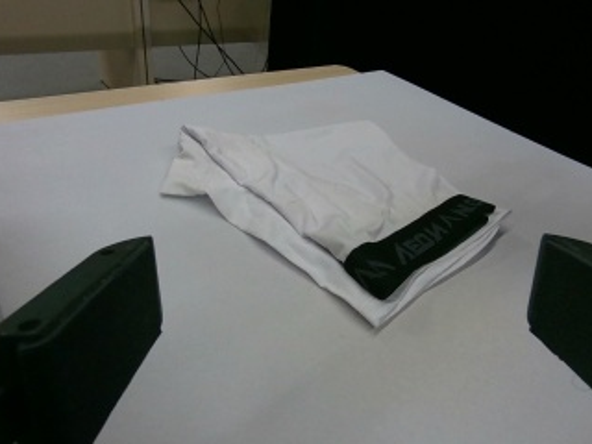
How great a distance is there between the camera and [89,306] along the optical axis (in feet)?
0.215

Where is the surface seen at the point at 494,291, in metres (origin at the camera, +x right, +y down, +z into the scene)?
(0.151, 0.053, 0.297)

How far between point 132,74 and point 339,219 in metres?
1.761

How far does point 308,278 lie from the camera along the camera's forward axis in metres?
0.281

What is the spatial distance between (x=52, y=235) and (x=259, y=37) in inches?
56.96

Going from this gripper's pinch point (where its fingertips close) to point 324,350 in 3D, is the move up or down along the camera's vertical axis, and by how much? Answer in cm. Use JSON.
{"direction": "down", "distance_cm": 7.0}

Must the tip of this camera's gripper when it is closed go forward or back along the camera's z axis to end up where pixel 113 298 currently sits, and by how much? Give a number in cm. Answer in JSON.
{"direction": "back", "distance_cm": 4.0}

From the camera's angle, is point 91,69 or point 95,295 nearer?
point 95,295

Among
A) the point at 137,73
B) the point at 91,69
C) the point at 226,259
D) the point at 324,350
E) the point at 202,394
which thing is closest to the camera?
the point at 202,394

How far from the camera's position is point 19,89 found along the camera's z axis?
1897 millimetres

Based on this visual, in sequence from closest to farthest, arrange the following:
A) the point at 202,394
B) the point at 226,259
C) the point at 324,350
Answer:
the point at 202,394, the point at 324,350, the point at 226,259

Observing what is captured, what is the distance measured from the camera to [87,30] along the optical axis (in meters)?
1.430

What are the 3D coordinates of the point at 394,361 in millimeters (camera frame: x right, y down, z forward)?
(59, 83, 237)

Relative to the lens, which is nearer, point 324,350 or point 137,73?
point 324,350

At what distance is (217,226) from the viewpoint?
312 millimetres

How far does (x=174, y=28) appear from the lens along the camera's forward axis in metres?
1.513

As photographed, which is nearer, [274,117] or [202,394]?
[202,394]

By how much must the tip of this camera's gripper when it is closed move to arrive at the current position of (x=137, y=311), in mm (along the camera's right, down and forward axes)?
(-46, 11, -33)

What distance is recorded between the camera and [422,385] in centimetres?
22.6

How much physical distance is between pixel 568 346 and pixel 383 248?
0.698ft

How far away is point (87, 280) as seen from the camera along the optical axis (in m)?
0.070

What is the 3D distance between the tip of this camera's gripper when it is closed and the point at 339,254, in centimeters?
18.0

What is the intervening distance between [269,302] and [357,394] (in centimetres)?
7.9

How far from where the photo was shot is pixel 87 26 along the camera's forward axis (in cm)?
142.5

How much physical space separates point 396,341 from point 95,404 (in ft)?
0.688

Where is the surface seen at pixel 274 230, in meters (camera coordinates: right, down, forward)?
(-0.016, 0.007, 0.315)

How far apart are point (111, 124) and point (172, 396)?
30.7 cm
